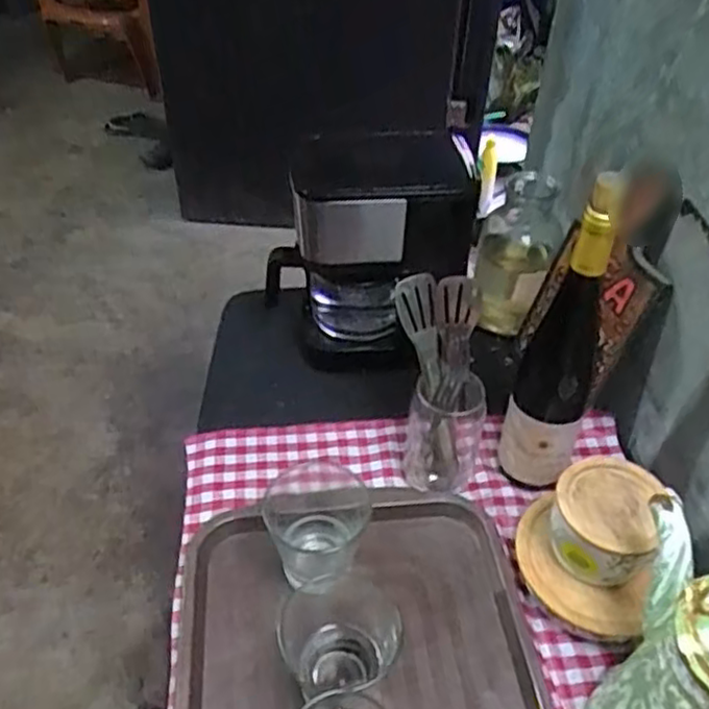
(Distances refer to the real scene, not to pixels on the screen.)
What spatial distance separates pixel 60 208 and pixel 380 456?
5.243 ft

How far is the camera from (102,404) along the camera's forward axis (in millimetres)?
1698

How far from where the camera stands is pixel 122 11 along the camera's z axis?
1945 millimetres

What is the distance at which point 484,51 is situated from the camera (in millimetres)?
2310

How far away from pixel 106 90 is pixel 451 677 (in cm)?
228.2

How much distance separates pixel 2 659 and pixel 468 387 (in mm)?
1060

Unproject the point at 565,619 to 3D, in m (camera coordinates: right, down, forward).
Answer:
(0.187, 0.235, 0.641)

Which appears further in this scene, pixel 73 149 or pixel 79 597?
pixel 73 149

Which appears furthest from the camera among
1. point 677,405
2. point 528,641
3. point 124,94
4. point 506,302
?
point 124,94

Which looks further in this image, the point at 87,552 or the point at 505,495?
the point at 87,552

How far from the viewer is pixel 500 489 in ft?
2.546

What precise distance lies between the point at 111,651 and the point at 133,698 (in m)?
0.104

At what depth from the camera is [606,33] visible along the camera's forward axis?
0.899 m

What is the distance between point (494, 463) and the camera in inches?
32.00

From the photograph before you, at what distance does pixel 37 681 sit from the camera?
1279mm

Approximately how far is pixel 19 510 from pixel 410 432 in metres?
1.067

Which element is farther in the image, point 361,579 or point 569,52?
point 569,52

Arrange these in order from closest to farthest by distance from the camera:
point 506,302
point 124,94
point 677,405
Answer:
1. point 677,405
2. point 506,302
3. point 124,94

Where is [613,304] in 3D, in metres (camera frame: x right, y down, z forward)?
(0.283, -0.054, 0.791)

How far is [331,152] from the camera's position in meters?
0.964

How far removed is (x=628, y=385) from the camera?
0.813 meters

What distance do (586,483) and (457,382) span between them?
16.8 cm

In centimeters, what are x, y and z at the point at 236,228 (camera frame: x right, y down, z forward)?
(-35.8, -38.0, 219.3)
